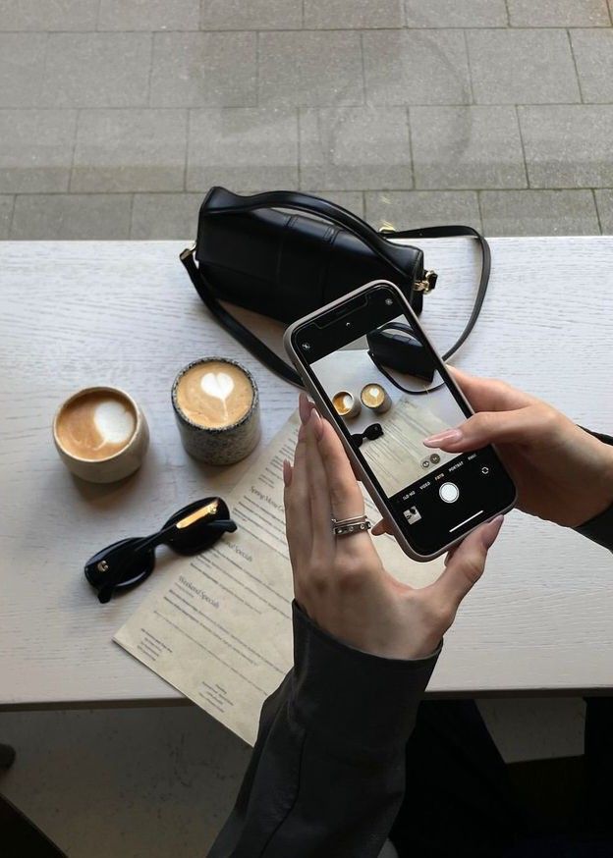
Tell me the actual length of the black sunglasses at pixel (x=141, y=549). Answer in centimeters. 13.2
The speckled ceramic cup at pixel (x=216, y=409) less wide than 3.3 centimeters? No
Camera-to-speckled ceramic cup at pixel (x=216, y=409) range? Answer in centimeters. 96.5
